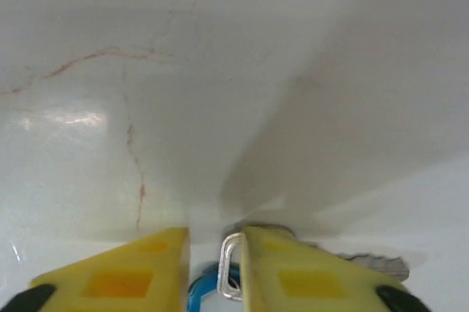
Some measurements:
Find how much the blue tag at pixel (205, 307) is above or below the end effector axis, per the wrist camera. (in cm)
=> down by 3 centimeters
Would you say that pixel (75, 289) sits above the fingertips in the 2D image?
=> no
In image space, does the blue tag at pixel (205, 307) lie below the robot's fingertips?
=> yes
